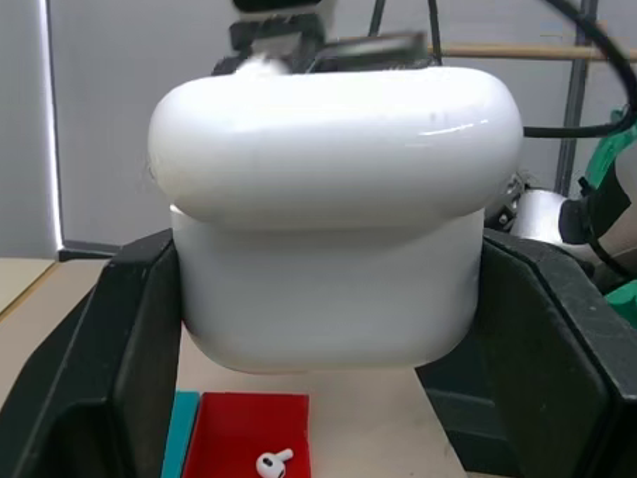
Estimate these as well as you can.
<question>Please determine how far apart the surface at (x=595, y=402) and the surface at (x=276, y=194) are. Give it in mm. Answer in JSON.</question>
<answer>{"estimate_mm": 45}</answer>
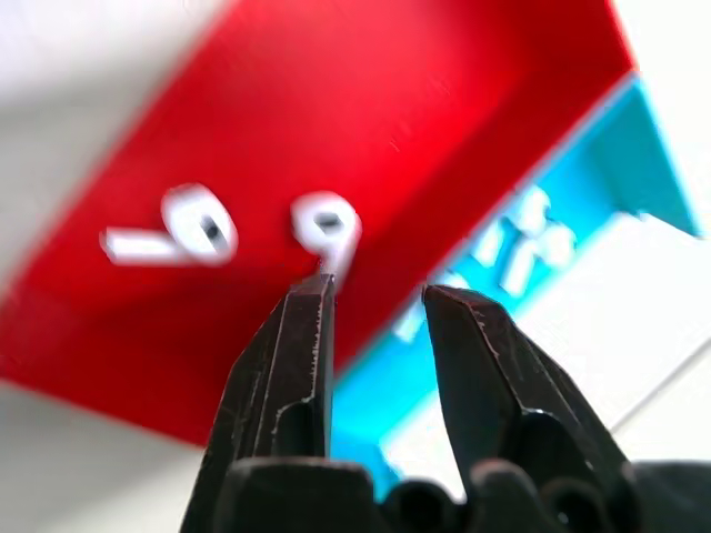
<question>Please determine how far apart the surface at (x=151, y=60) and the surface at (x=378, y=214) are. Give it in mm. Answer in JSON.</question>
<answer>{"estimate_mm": 70}</answer>
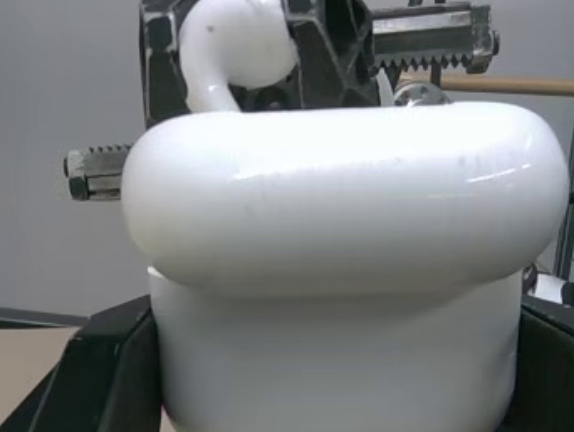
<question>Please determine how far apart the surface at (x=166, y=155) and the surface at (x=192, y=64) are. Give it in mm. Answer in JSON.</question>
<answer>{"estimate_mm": 26}</answer>
